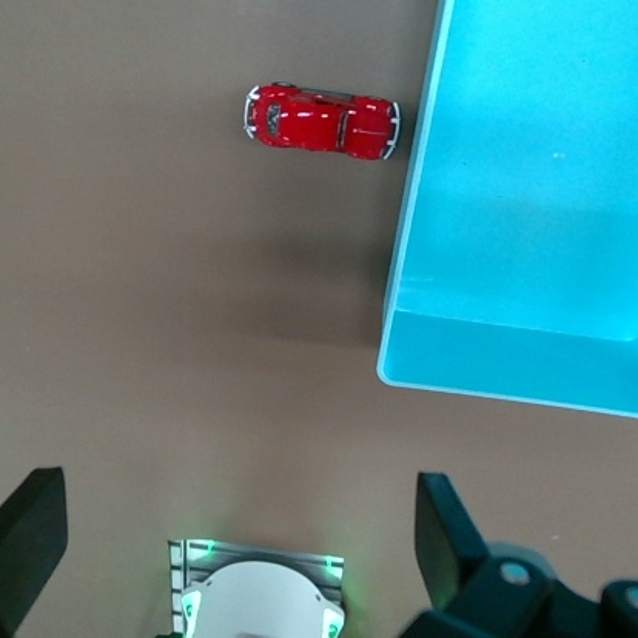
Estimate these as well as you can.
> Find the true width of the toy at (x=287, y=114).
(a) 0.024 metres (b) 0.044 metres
b
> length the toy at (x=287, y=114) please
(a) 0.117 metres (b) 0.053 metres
a
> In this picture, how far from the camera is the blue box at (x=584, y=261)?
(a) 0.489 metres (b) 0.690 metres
a
